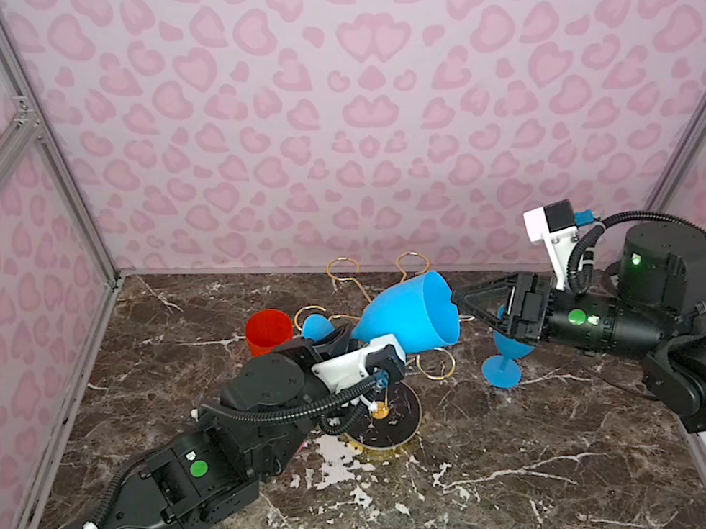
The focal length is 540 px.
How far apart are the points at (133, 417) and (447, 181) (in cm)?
77.0
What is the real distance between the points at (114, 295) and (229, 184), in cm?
38.7
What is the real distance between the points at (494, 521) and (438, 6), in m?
0.831
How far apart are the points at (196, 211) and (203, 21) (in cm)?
38.6
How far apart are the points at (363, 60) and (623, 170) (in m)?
0.571
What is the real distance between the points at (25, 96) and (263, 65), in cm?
40.3
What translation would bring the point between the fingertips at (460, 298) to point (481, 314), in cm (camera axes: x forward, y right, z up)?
-4.7, 1.1, -1.8
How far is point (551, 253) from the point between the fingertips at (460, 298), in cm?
10.7
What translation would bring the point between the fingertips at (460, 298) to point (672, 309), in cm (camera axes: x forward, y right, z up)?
-15.1, 14.1, -1.4
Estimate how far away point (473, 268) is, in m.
1.252
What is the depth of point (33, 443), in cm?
98.6
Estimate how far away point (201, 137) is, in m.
1.020
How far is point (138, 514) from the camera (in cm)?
45.1
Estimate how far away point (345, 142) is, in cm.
102.6
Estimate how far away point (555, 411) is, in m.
0.999
